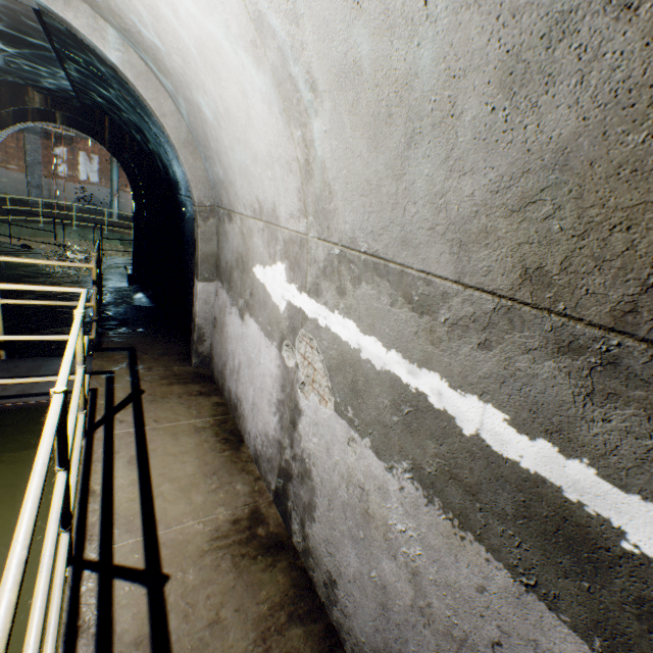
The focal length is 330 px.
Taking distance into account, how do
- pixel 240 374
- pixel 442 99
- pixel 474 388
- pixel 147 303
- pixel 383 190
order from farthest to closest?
pixel 147 303, pixel 240 374, pixel 383 190, pixel 474 388, pixel 442 99

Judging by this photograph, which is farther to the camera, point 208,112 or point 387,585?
point 208,112

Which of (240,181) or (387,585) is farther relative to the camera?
(240,181)

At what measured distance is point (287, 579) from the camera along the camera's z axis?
88.6 inches

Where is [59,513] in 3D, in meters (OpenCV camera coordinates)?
(-1.32, 0.93, 1.62)

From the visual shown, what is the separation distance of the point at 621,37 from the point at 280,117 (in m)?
1.60

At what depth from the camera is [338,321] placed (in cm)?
193

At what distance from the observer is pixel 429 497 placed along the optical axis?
141 centimetres

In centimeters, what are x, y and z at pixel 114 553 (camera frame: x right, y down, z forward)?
(-141, 151, 218)

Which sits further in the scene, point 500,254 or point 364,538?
point 364,538

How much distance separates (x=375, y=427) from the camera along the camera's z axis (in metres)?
1.69

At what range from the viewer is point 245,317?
3402 millimetres

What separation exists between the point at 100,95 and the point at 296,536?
327 inches

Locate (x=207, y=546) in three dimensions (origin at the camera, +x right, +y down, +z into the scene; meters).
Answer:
(-0.85, 1.58, 2.35)

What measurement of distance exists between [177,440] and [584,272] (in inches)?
138

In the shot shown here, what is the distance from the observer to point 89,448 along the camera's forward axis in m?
2.95

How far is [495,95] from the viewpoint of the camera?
2.81 feet

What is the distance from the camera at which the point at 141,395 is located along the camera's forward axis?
3.84 metres

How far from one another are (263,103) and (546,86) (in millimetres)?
1642

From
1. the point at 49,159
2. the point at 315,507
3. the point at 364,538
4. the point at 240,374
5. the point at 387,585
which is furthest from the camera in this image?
the point at 49,159

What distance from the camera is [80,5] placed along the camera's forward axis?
114 inches

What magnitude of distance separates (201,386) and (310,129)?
11.6ft

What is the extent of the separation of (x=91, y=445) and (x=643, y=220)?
12.7 feet
